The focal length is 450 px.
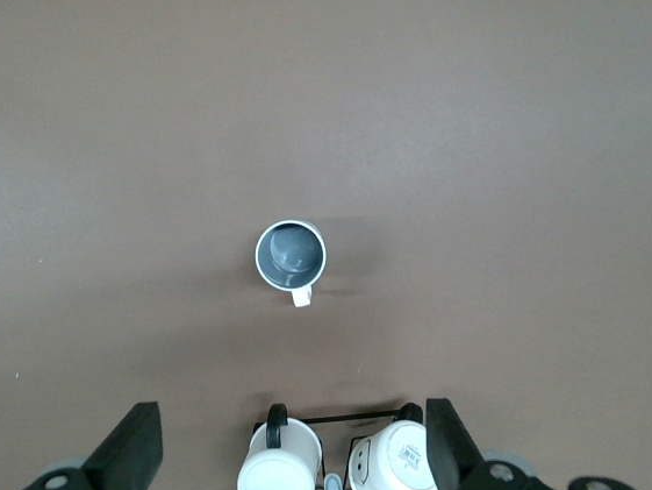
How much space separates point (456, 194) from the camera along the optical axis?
0.604m

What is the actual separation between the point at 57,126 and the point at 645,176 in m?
0.795

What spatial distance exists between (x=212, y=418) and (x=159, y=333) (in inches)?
5.71

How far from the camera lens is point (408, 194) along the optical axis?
0.606 m

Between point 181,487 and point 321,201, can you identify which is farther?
point 181,487

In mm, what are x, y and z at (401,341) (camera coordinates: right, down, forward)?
(105, 135, 630)

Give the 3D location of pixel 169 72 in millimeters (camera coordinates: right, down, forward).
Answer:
(-209, -229, 594)

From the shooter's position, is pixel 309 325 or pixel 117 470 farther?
pixel 309 325

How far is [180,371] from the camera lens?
64.3 cm

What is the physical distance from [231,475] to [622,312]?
60.2 centimetres

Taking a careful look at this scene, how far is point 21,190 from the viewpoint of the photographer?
2.023 ft

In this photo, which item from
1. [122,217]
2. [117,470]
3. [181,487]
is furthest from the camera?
[181,487]

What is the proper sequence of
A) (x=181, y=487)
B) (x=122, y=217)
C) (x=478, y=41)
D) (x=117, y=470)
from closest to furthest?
(x=117, y=470), (x=478, y=41), (x=122, y=217), (x=181, y=487)

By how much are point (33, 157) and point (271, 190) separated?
0.332 meters

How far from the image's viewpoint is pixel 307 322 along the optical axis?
2.070 feet

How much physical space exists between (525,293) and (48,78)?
0.712 metres

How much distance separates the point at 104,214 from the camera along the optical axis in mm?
619

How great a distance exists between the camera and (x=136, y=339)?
2.095ft

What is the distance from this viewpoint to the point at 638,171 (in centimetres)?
59.4

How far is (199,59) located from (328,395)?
49.3 centimetres

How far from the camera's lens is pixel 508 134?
1.944ft

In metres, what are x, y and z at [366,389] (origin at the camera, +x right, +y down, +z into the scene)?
(0.058, 0.205, 0.640)

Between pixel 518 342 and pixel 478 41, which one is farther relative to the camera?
pixel 518 342
